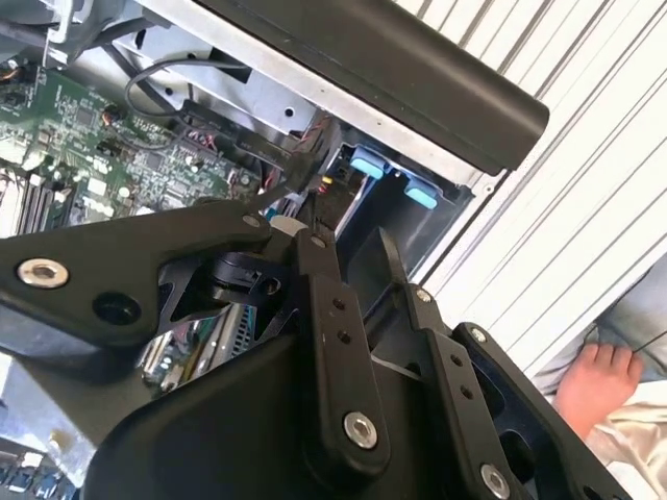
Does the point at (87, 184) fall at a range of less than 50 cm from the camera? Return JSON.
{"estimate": true}

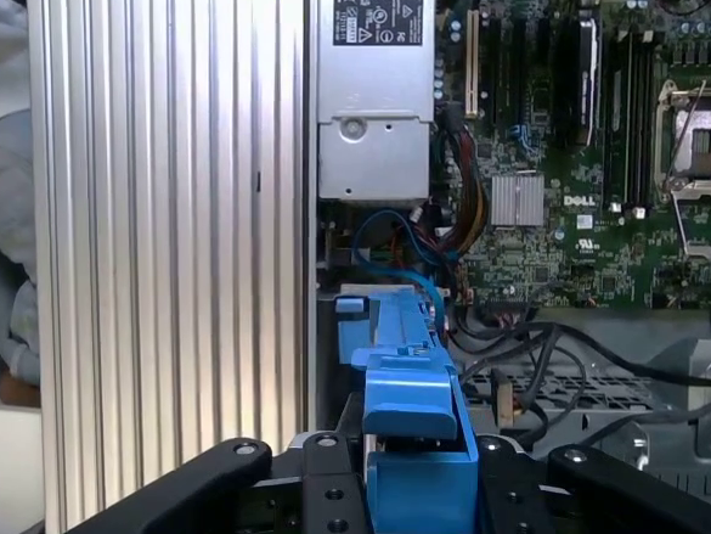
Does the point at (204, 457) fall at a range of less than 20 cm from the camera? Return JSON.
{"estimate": true}

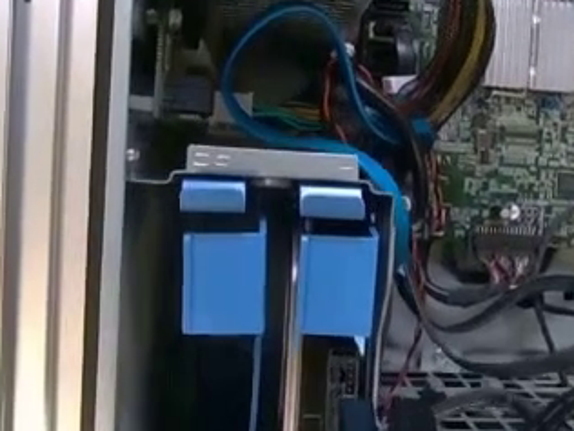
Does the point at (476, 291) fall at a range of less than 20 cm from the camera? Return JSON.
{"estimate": false}

